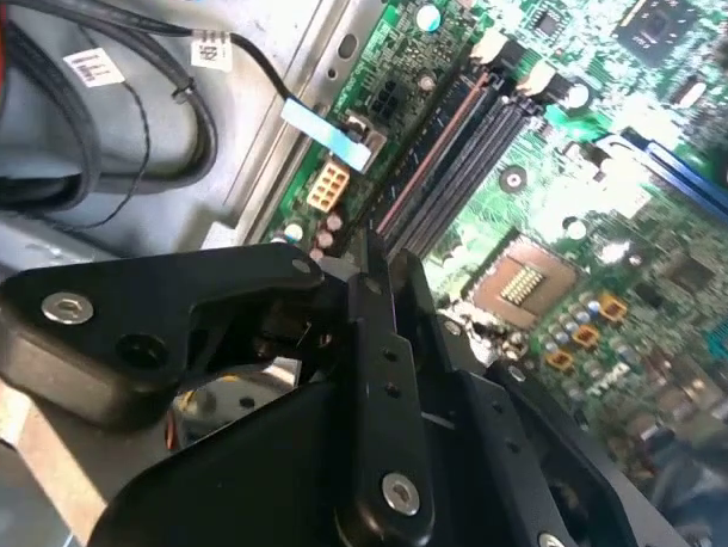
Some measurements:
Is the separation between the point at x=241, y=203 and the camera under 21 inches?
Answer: yes
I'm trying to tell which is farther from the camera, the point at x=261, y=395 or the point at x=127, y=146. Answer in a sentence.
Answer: Of the point at x=261, y=395 and the point at x=127, y=146, the more distant from the viewpoint is the point at x=261, y=395.
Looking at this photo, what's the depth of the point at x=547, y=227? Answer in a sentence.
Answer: The point at x=547, y=227 sits 8.3 inches from the camera.
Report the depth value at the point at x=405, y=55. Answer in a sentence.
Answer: Along the camera's viewing axis, the point at x=405, y=55 is 6.9 inches out.
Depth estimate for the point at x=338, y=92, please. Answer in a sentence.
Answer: Relative to the camera, the point at x=338, y=92 sits at a depth of 7.4 inches.
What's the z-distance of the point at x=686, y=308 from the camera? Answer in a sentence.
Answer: The point at x=686, y=308 sits 9.3 inches from the camera.
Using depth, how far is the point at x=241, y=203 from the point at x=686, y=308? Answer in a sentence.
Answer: The direct distance between the point at x=241, y=203 and the point at x=686, y=308 works out to 8.9 inches.
